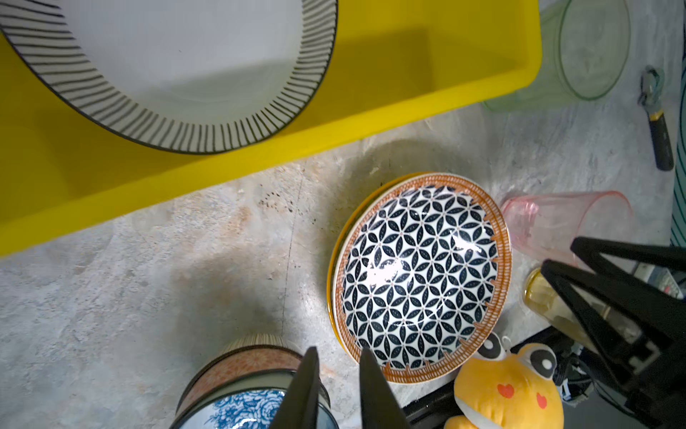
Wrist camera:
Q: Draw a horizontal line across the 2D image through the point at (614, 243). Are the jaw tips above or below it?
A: below
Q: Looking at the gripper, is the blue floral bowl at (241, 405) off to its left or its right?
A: left
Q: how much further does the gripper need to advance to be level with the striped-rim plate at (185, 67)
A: 14.9 centimetres
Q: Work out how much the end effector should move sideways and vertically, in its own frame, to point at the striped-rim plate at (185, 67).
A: left by 11.1 centimetres; up by 10.3 centimetres
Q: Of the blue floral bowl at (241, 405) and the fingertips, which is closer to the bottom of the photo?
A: the blue floral bowl at (241, 405)
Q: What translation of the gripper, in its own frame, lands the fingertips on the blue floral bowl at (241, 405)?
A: left by 6.0 centimetres; down by 7.8 centimetres; forward by 2.7 centimetres
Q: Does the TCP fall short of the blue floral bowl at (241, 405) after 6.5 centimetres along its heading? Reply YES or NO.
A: NO
